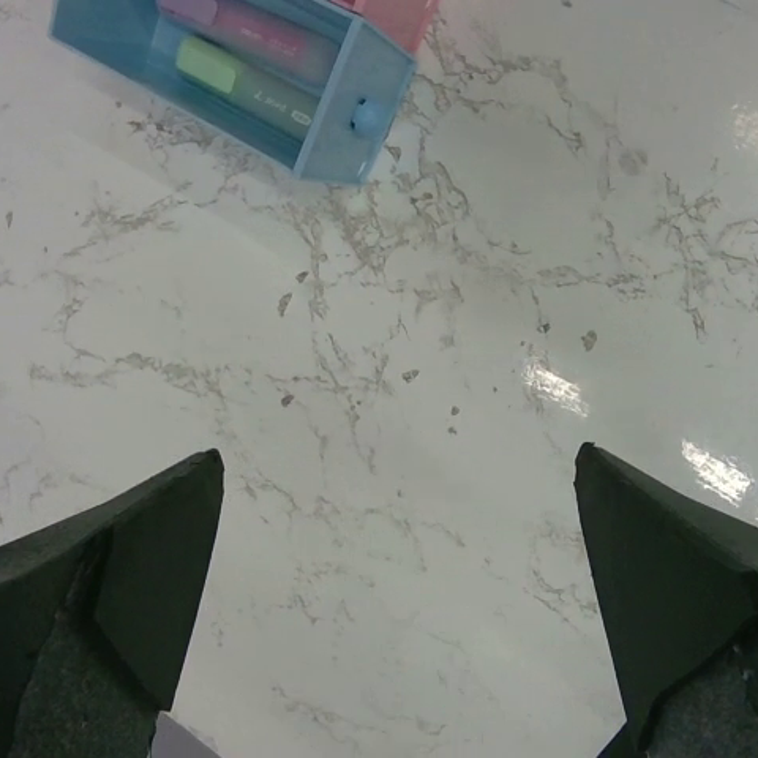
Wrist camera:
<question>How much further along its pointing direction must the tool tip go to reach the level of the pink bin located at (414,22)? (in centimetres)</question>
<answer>26.5 cm</answer>
